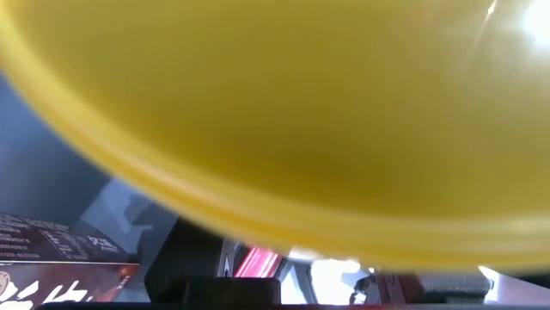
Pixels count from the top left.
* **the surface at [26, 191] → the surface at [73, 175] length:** 3.7 cm.
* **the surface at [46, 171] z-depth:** 23.1 cm.
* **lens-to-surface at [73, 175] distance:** 23.2 cm.
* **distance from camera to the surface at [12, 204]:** 22.0 cm.
